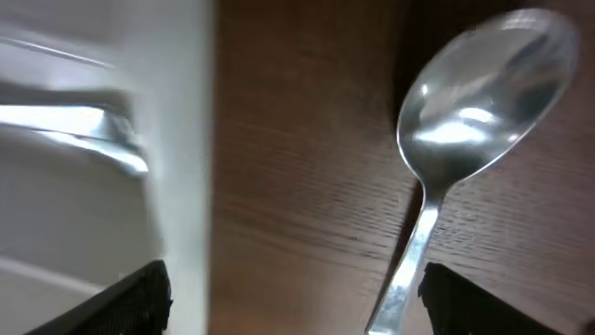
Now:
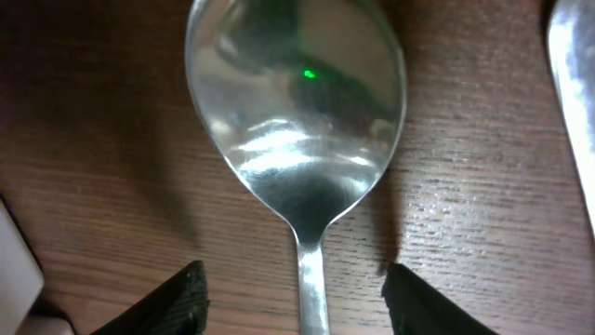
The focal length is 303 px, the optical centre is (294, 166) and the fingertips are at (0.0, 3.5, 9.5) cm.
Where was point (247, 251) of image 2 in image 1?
[371, 203]
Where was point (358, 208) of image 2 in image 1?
[477, 175]
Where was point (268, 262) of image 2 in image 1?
[383, 213]
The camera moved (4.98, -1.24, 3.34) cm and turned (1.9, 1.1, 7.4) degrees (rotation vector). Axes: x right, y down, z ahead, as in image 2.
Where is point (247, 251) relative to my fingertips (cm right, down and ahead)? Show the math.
Same point in image 1: (371, 203)
Lens distortion: small
Without the rotation = (371, 203) rotated by (-1.9, -1.1, -7.4) degrees = (370, 203)
Disparity in x = 370 − 247 = 123 px
Pixels from centre = 370 − 294 = 76 px
Depth = (focal length × move right − pixels from centre × move ahead) / disparity = (303 × 4.98 − 76 × 3.34) / 123 = (1508.94 − 253.84) / 123 = 1255.1 / 123 = 10.2 cm
Right of the camera = (x − centre x) × depth / focal length = (247 − 294) × 10.2 / 303 = -1.6 cm
Down from the camera = (y − centre y) × depth / focal length = (251 − 166) × 10.2 / 303 = 2.9 cm
From the fingertips = (right, down, depth) − fingertips = (-1.6, 2.9, 10.2) − (0.0, 3.5, 9.5) = (-1.6, -0.6, 0.7) cm
Between the fingers? maybe
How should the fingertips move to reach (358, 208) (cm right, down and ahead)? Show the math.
Same point in image 1: (477, 175)
Lens distortion: small
Without the rotation = (477, 175) rotated by (-1.9, -1.1, -7.4) degrees = (469, 162)
Disparity in x = 469 − 358 = 111 px
Pixels from centre = 469 − 294 = 175 px
Depth = (focal length × move right − pixels from centre × move ahead) / disparity = (303 × 4.98 − 175 × 3.34) / 111 = (1508.94 − 584.5) / 111 = 924.44 / 111 = 8.3 cm
Right of the camera = (x − centre x) × depth / focal length = (358 − 294) × 8.3 / 303 = 1.8 cm
Down from the camera = (y − centre y) × depth / focal length = (208 − 166) × 8.3 / 303 = 1.2 cm
From the fingertips = (right, down, depth) − fingertips = (1.8, 1.2, 8.3) − (0.0, 3.5, 9.5) = (1.8, -2.3, -1.2) cm
Between the fingers? no
